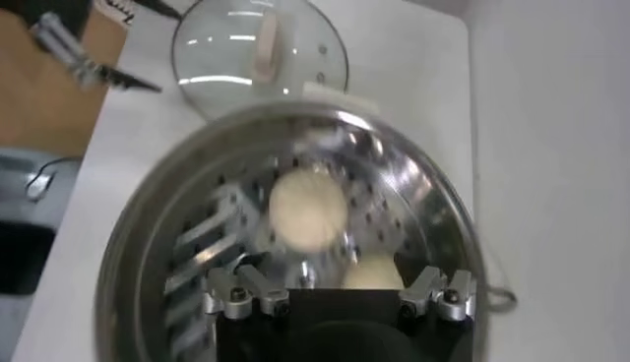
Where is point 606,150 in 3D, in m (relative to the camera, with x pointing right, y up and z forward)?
(0.320, 0.038, 0.359)

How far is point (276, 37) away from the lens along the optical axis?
18.48 inches

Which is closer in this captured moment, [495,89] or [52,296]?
[52,296]

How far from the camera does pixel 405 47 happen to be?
0.592 metres

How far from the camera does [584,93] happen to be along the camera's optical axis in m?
0.395

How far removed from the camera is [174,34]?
500 mm

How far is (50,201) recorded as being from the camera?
32.72 inches

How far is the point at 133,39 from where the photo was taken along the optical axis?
488 mm

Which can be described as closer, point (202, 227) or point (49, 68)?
point (202, 227)

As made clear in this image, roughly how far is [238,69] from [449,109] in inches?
14.37

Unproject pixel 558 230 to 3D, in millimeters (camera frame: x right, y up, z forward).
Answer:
(298, -57, 402)

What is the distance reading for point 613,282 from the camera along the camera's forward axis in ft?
1.106

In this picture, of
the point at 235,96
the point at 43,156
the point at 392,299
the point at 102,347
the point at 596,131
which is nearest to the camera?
the point at 392,299

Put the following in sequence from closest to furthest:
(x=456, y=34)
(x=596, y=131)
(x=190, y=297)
(x=190, y=297) → (x=596, y=131) → (x=456, y=34)

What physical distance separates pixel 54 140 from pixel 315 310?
4.250 feet

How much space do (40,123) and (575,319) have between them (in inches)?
57.85

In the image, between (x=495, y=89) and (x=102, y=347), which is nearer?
(x=102, y=347)

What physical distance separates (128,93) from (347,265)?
1.303 ft

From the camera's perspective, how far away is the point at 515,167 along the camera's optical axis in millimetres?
482

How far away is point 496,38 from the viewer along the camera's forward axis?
569 millimetres

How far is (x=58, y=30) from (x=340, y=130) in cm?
27.2

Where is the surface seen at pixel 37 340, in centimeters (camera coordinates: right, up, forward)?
(-31.4, -17.5, 36.3)

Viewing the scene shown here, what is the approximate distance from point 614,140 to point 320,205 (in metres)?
0.332
